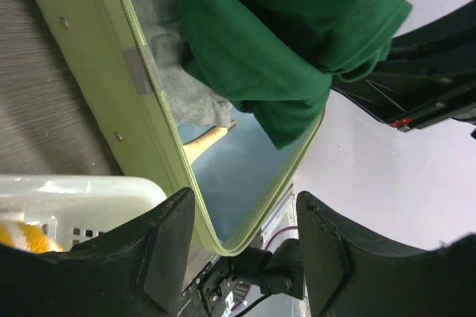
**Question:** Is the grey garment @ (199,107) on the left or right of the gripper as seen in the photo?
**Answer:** left

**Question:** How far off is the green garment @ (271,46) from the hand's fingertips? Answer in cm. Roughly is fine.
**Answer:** 10 cm

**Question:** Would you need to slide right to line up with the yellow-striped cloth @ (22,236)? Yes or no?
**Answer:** no

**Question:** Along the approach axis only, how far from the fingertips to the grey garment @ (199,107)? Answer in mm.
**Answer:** 189 mm

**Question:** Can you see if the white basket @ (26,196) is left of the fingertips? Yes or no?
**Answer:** yes

